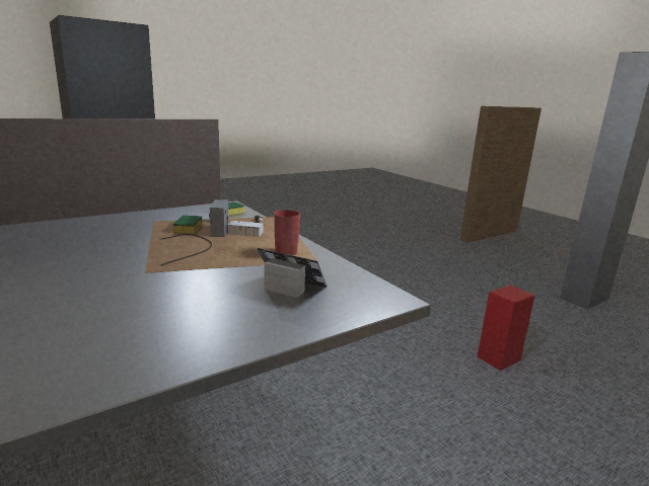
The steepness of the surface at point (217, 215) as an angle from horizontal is 90°.
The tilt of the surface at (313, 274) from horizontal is 54°.
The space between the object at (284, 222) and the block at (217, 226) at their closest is 177 millimeters.
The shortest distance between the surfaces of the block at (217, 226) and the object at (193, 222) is 45 millimeters.
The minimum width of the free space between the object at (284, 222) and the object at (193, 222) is 268 millimeters.
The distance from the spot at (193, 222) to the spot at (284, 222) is 333 millimeters.
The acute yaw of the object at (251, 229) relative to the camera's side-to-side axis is 8°.
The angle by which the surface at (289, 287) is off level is 90°.
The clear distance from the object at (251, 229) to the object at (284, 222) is 116 millimeters.
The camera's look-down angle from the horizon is 19°.
